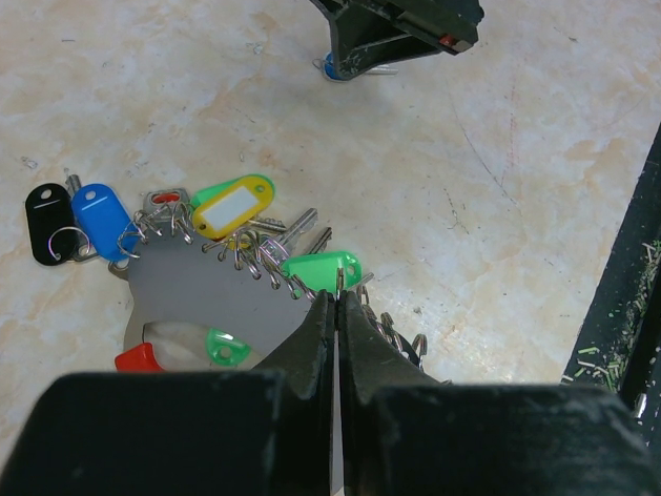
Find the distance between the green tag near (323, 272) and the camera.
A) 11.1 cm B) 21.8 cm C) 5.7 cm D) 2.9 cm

B) 21.8 cm

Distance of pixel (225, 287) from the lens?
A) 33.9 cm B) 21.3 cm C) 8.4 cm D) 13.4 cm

B) 21.3 cm

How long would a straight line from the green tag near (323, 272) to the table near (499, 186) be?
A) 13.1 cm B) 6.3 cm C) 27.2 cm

A) 13.1 cm

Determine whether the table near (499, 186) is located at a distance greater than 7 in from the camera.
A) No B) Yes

B) Yes

